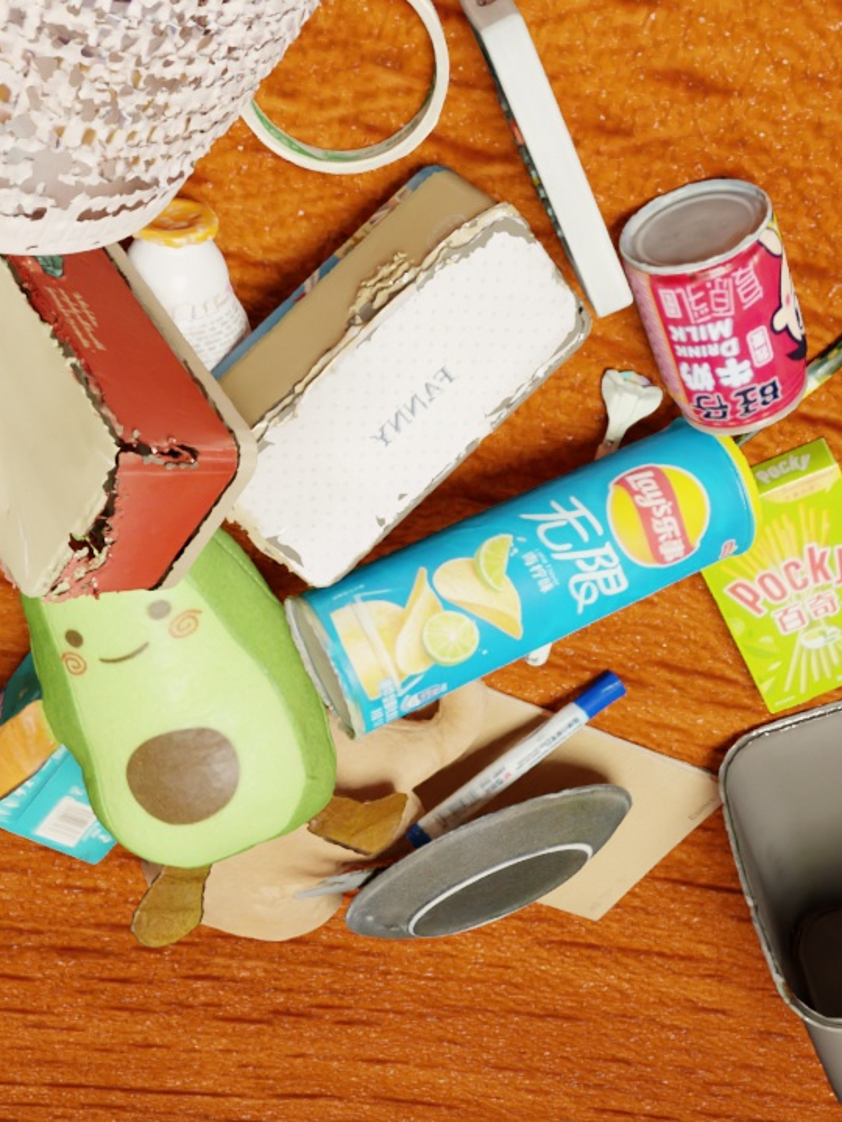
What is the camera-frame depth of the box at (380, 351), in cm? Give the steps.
Edges: (231, 519), (531, 229)
Real size parallel to the image plane ≈ 17.3 cm
Size in the image = √((531 − 231)² + (519 − 229)²) = 417 px
Focal length ≈ 1430 px
Depth = focal length × real size ÷ size in the image = 1430 × 17.3 ÷ 417 = 59.3 cm
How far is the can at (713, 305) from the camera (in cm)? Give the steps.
Edges: (684, 185), (757, 431)
Real size parallel to the image plane ≈ 11.2 cm
Size in the image = √((757 − 684)² + (431 − 185)²) = 257 px
Depth = focal length × real size ÷ size in the image = 1430 × 11.2 ÷ 257 = 62.3 cm
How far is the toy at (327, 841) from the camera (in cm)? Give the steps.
Edges: (137, 940), (487, 698)
Real size parallel to the image plane ≈ 23.4 cm
Size in the image = √((487 − 137)² + (940 − 698)²) = 426 px
Depth = focal length × real size ÷ size in the image = 1430 × 23.4 ÷ 426 = 78.5 cm
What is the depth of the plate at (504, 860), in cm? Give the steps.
Edges: (357, 933), (630, 798)
Real size parallel to the image plane ≈ 17.4 cm
Size in the image = √((630 − 357)² + (933 − 798)²) = 305 px
Depth = focal length × real size ÷ size in the image = 1430 × 17.4 ÷ 305 = 81.6 cm
